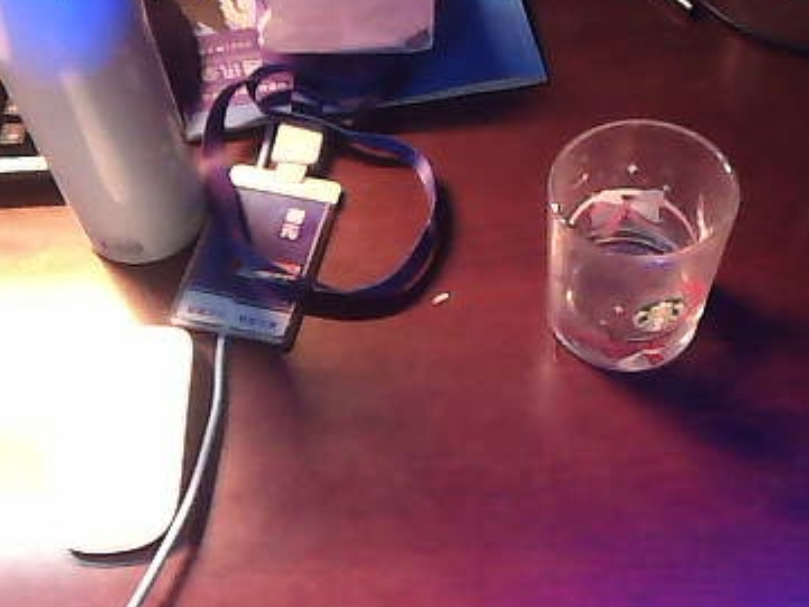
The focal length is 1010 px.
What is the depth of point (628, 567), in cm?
42.6
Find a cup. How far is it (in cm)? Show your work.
Position in the image: (644, 195)
Opposite edges: (643, 119), (643, 368)
Size in pixels = 368 - 119 = 249 px
Physical size ≈ 11.3 cm
Distance from the camera = focal length · physical size / size in pixels = 1010 · 11.3 / 249 = 45.8 cm
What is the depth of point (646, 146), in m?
0.443
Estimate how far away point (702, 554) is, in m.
0.428
